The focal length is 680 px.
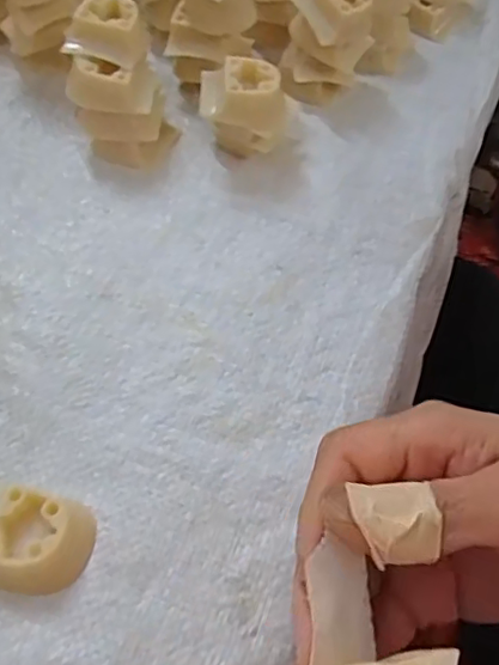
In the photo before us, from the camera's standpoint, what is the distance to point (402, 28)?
437 millimetres

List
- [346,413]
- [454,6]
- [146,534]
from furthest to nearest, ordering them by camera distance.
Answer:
1. [454,6]
2. [346,413]
3. [146,534]

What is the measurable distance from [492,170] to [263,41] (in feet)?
3.07

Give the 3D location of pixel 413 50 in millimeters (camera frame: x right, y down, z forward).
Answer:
(108, -183, 450)

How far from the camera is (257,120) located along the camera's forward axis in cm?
36.1

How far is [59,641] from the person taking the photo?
0.24m

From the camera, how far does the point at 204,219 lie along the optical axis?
14.35 inches

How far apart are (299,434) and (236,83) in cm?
18.6

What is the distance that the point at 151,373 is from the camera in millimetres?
309

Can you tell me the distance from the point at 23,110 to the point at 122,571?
285mm

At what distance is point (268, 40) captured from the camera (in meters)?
0.45

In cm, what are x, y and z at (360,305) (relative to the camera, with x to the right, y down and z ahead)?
(5.5, -1.3, 33.2)

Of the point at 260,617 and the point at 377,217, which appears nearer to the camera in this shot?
the point at 260,617

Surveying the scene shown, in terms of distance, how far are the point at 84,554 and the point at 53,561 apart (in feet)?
0.04

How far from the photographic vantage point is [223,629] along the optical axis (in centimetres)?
24.3

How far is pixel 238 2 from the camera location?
380 millimetres

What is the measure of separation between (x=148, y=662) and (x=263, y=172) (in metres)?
0.26

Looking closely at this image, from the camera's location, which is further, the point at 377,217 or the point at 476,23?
the point at 476,23

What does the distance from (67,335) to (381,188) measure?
0.19 m

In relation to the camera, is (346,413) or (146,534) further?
(346,413)

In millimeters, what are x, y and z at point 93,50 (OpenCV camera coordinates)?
(-81, -146, 363)

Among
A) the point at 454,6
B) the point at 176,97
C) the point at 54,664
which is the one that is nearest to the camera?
the point at 54,664

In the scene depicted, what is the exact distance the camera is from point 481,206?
1.29 metres
